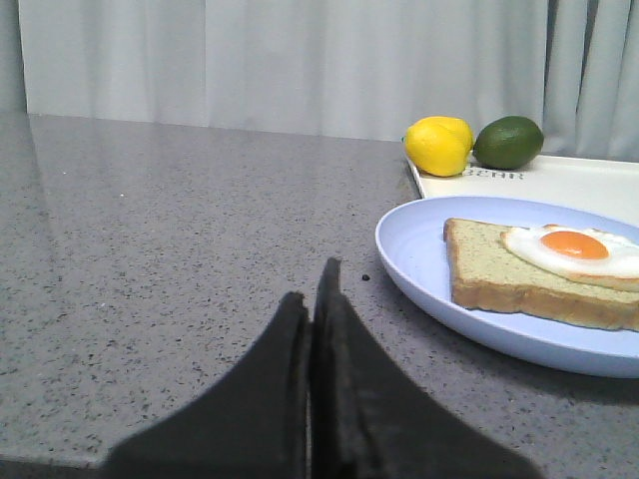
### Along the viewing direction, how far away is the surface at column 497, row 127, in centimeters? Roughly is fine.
62 cm

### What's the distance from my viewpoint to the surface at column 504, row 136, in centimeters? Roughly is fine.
61 cm

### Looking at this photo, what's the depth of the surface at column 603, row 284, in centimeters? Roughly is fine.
30 cm

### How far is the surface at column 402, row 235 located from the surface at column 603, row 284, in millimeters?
138 mm

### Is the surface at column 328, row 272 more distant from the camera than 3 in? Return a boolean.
true

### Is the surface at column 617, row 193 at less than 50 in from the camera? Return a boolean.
true

